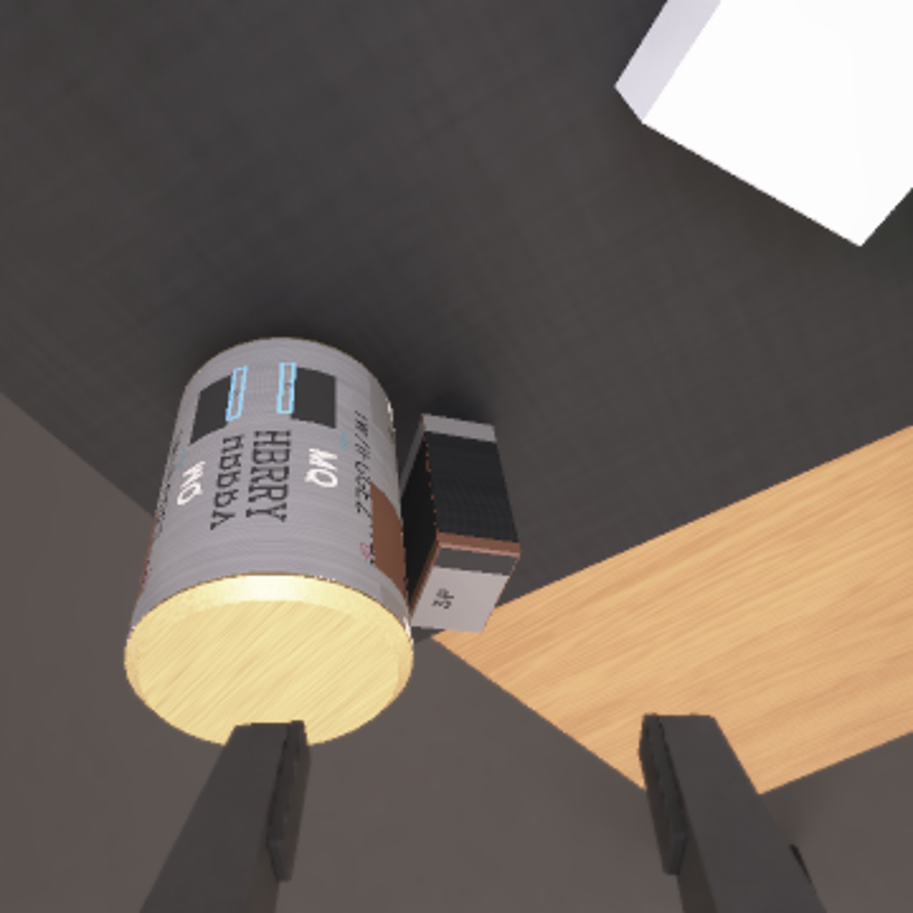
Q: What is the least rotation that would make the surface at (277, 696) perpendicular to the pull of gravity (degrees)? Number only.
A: 0
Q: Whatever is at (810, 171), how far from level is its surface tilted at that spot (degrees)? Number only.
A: 0
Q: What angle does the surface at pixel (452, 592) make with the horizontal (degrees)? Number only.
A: 0
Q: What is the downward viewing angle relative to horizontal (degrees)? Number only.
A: 48
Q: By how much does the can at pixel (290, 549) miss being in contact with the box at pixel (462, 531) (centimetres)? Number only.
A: 1
